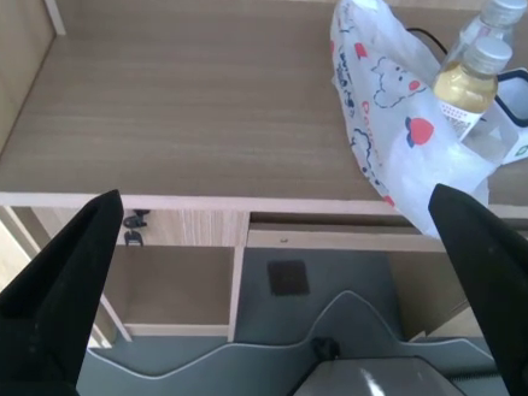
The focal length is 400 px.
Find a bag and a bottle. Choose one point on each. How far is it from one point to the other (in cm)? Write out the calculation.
Bag: at (412, 157), depth ≈ 40.1 cm
Bottle: at (467, 82), depth ≈ 41.7 cm
Offset in the image plane ≈ 10.5 cm
Depth offset = 41.7 - 40.1 = 1.6 cm
Total distance = sqrt(offset in the image plane^2 + depth offset^2) = sqrt(10.5^2 + 1.6^2) = 10.6 cm
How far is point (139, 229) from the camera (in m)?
0.58
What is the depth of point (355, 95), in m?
0.49
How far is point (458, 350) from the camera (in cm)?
115.4
